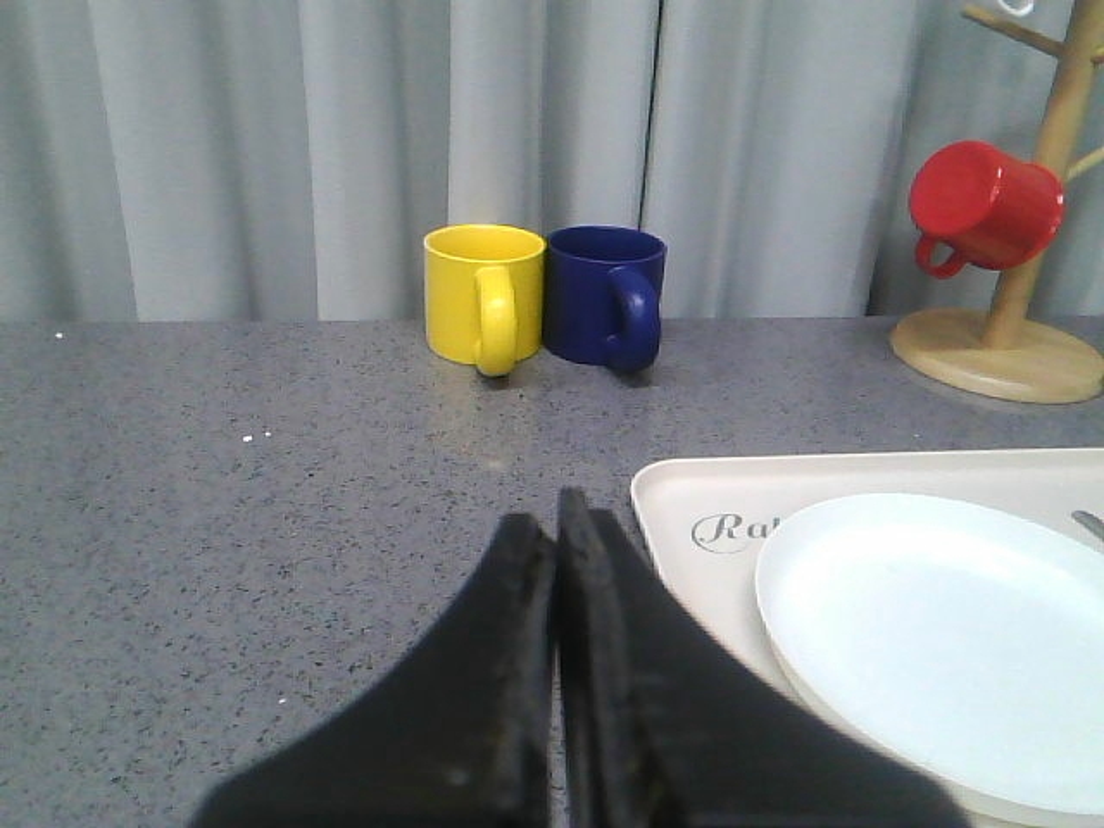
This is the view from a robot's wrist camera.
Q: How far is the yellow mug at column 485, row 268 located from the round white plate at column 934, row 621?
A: 34.3 cm or so.
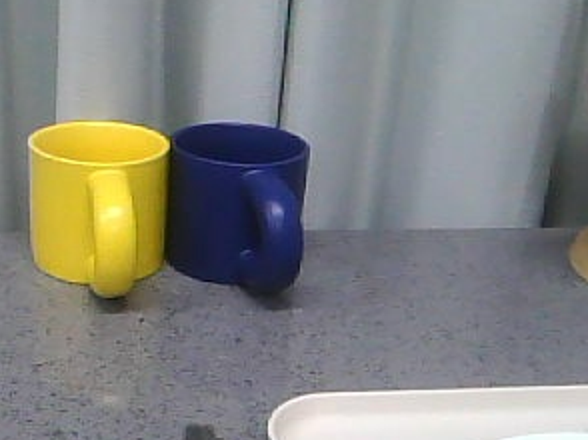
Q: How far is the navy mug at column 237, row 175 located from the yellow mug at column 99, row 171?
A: 8.1 cm or so.
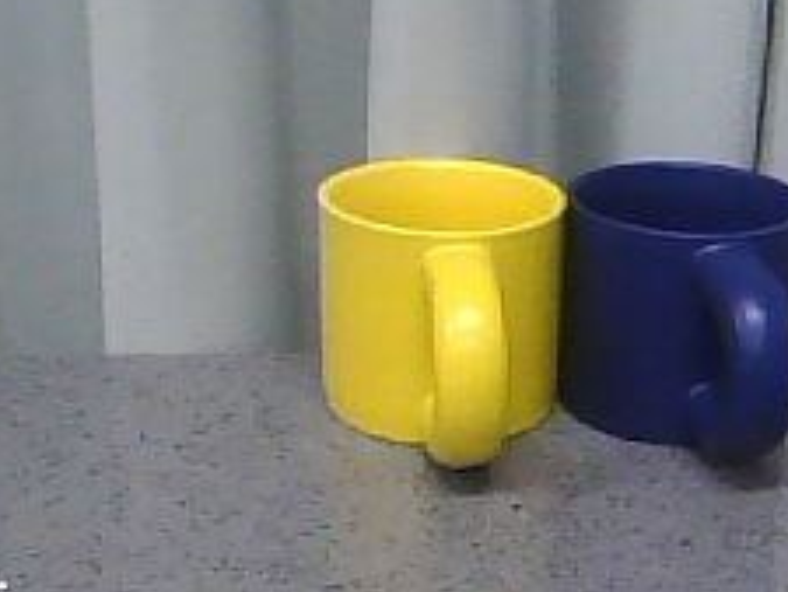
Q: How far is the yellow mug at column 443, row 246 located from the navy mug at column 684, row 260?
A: 8.2 cm or so.
